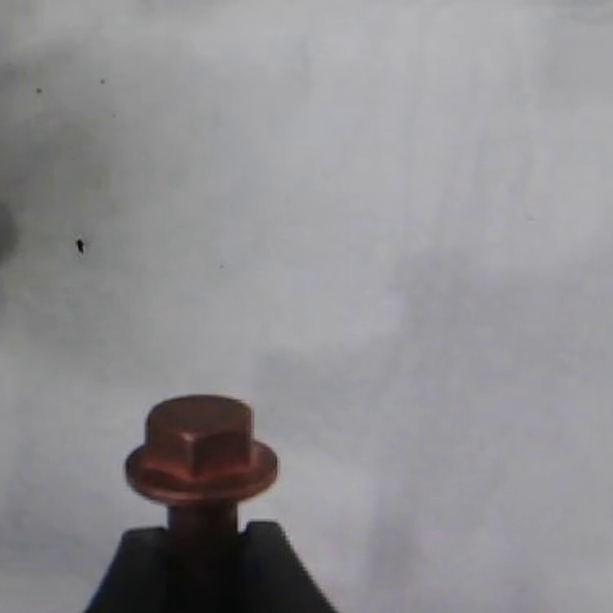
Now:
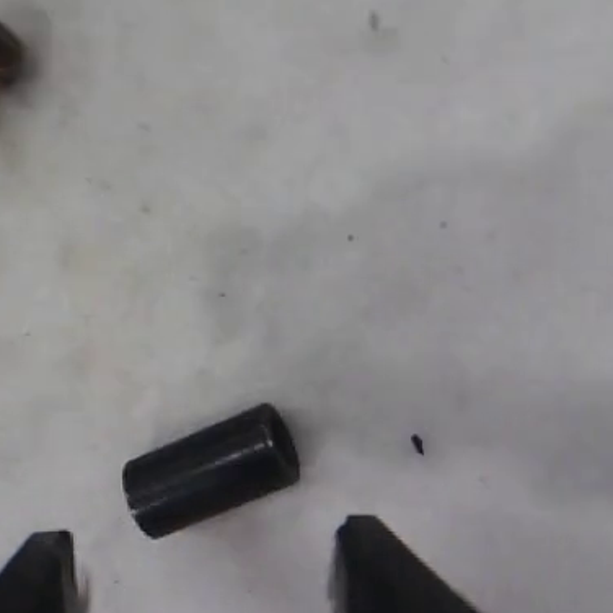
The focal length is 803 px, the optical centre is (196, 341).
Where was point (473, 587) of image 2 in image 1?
[137, 372]
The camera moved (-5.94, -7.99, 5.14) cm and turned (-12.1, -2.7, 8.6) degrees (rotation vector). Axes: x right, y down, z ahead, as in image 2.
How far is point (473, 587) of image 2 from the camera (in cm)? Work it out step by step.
Match in image 1: (137, 372)
Lens distortion: small
Corrected for the turn = (137, 372) rotated by (12.1, 2.7, -8.6) degrees = (167, 208)
Shift in y = 208 − 587 = -379 px
Pixels from centre = 208 − 341 = -133 px
Depth = (focal length × move down − pixels from centre × move ahead) ÷ shift = (803 × (-7.99) − (-133) × 5.14) ÷ (-379) = (-6415.97 − (-683.62)) ÷ (-379) = -5732.35 ÷ (-379) = 15.1 cm
